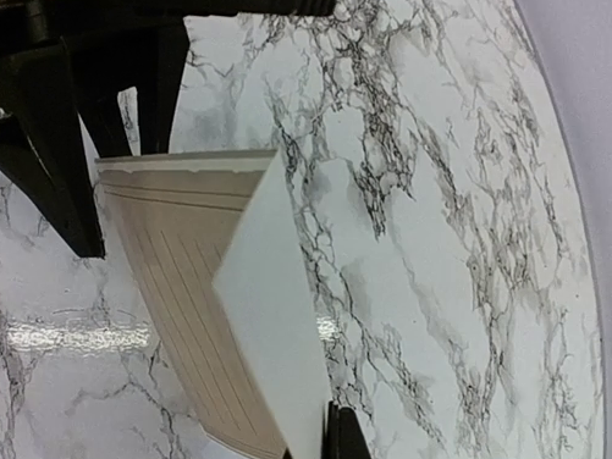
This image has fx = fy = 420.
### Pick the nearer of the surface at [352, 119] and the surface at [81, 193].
The surface at [81, 193].

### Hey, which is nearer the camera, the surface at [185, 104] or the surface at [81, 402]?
The surface at [81, 402].

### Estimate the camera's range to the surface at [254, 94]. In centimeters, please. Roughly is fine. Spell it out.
Thirty-five centimetres.

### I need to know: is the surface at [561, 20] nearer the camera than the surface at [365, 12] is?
No.

